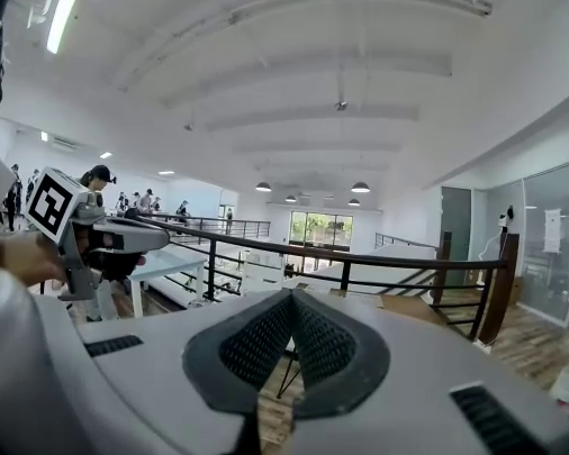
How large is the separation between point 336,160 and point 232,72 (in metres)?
4.711

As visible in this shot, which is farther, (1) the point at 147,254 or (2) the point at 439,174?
(2) the point at 439,174

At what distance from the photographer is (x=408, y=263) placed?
4.076ft

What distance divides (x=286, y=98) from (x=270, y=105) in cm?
48.9

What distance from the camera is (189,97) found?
2.951 m

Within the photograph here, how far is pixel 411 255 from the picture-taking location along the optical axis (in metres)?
2.528

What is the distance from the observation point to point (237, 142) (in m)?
5.597

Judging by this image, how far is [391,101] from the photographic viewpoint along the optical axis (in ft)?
8.539

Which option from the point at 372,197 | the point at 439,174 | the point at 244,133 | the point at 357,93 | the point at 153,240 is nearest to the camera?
the point at 153,240

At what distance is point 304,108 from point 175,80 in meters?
2.946

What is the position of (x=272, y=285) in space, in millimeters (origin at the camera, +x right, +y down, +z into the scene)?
(-106, 521, 1488)

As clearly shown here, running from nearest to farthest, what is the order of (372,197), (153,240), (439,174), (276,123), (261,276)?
(153,240) < (261,276) < (439,174) < (276,123) < (372,197)

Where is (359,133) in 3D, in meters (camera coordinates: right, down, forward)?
(2.113, -2.632, 4.083)

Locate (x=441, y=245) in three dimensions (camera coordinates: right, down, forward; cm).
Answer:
(266.8, 38.0, 228.1)

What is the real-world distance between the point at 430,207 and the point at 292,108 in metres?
4.057

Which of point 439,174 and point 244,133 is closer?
point 439,174

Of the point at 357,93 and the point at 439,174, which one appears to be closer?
the point at 439,174

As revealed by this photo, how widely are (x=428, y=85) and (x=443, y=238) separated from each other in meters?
2.776

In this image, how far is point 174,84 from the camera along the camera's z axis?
2.533 metres

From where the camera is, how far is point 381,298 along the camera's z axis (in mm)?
1147

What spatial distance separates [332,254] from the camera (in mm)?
1473

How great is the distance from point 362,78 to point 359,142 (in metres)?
2.522

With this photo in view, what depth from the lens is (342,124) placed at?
3799mm
